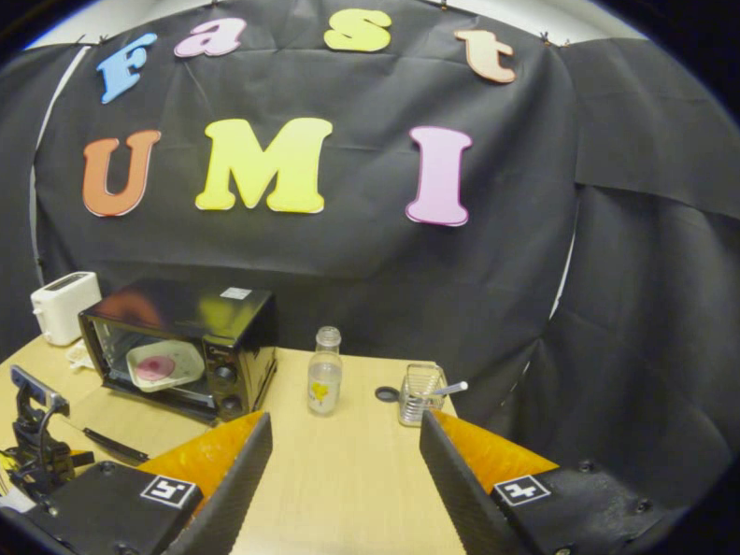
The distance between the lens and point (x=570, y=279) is seventy-four centimetres.
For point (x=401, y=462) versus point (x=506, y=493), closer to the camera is point (x=506, y=493).
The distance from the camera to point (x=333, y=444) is forty-one centimetres.
